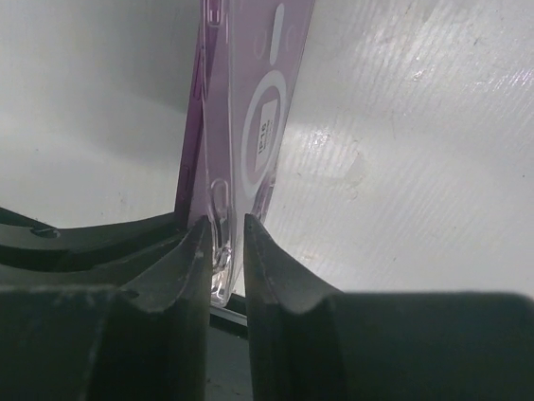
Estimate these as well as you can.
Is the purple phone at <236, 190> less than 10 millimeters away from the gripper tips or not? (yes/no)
no
